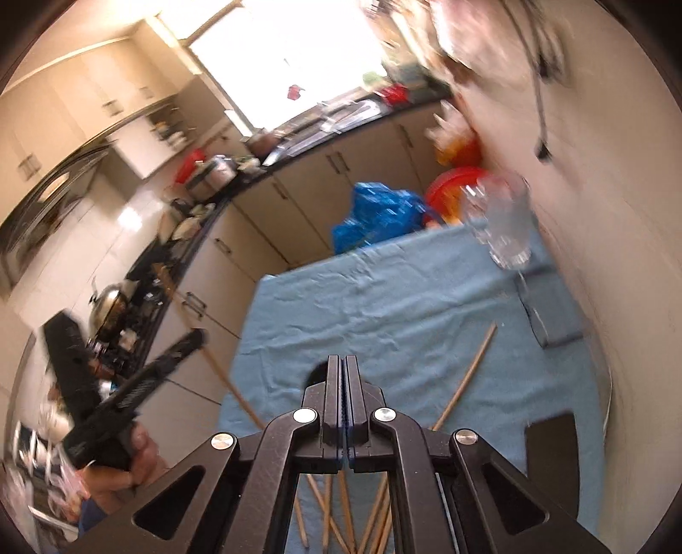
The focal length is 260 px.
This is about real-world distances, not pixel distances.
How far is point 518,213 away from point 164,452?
1.339m

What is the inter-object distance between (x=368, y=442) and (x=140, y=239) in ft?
6.162

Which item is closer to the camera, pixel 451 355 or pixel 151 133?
pixel 451 355

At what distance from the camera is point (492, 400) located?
293 millimetres

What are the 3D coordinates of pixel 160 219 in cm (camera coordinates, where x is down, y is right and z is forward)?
(-54.4, -127.0, 152.0)

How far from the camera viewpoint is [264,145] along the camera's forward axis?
1.530 meters

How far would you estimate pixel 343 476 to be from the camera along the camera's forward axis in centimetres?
32.1

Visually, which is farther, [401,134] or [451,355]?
[401,134]

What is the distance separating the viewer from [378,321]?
46.8cm

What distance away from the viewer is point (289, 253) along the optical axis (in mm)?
1885

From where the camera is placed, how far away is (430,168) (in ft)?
4.046

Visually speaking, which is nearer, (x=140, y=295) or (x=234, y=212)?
(x=140, y=295)

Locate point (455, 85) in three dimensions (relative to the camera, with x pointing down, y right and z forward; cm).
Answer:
(-90.6, 51.4, 77.6)

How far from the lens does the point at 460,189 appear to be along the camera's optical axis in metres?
0.782

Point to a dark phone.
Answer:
[550, 447]

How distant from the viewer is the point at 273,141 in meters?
1.560

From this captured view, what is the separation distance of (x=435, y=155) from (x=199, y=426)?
177.8cm

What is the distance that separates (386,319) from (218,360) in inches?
41.06
